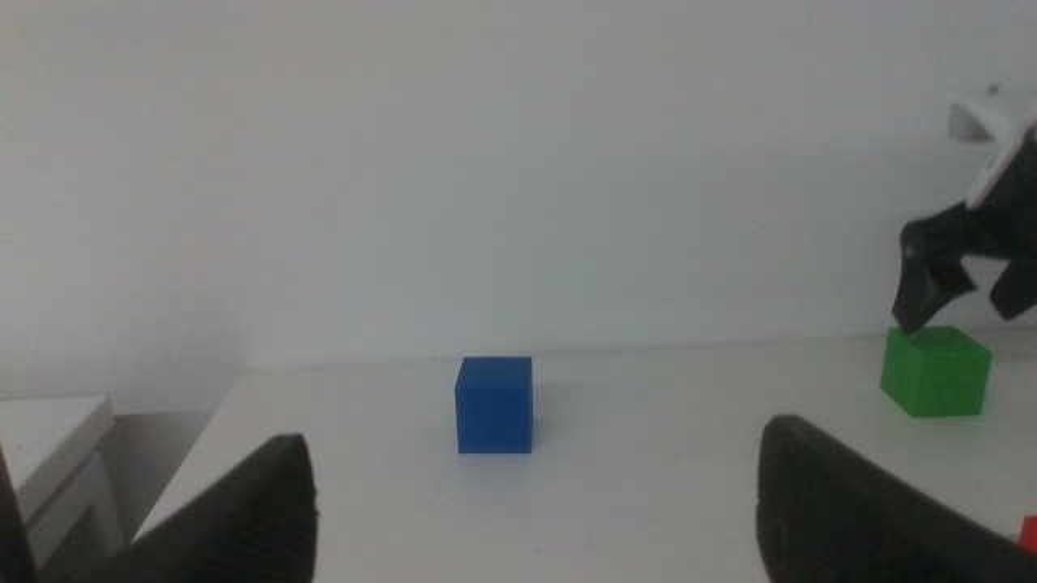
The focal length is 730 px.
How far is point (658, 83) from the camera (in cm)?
59.4
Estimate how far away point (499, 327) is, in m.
0.66
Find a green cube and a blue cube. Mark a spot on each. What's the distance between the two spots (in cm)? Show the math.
Green cube: at (937, 361), depth: about 52.2 cm
Blue cube: at (495, 379), depth: about 50.7 cm
Gap across the image: about 31.3 cm
Depth gap = 52.2 - 50.7 = 1.5 cm
Distance = sqrt(gap across the image^2 + depth gap^2) = sqrt(31.3^2 + 1.5^2) = 31.3 cm
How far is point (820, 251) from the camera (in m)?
0.65
